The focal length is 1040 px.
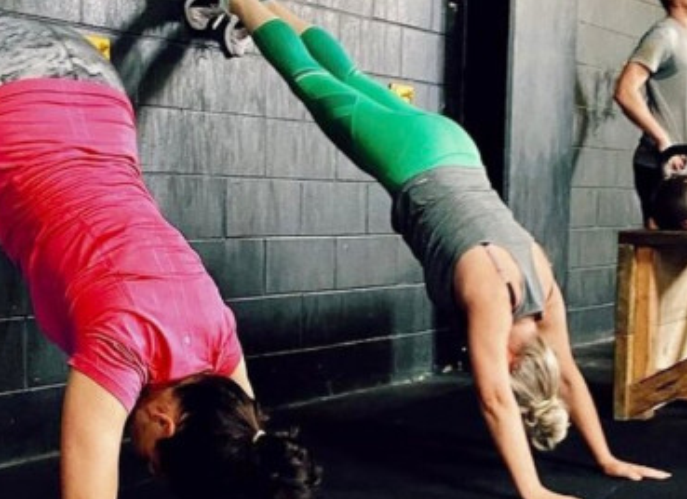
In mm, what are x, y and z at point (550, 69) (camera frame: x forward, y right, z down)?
(4758, 932, -814)

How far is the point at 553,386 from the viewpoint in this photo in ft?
8.70

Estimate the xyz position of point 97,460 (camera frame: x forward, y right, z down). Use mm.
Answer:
(1590, -381, 328)

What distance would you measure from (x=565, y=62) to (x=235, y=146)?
208 centimetres

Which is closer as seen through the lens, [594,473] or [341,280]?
[594,473]

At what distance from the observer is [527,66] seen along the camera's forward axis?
15.0 feet

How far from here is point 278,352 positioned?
366 cm

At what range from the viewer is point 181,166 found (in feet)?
10.6

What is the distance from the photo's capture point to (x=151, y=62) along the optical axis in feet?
10.3

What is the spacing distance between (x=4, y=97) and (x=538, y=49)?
3.04m

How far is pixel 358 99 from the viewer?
9.61ft

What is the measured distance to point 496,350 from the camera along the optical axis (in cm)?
254

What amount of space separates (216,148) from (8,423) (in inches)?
43.6

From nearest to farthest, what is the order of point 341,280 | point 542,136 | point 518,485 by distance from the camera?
point 518,485 → point 341,280 → point 542,136

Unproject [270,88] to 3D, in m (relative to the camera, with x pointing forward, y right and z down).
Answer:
(3.60, -0.25, -0.56)

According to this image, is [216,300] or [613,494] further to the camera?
[613,494]

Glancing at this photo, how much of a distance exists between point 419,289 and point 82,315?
108 inches

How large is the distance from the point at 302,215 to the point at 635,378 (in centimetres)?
128

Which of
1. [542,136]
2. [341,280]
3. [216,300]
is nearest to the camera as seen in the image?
[216,300]

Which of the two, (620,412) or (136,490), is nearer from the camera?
(136,490)

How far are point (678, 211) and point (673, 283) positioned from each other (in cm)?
41

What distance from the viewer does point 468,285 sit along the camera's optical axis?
2.62m

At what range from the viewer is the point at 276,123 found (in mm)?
3624
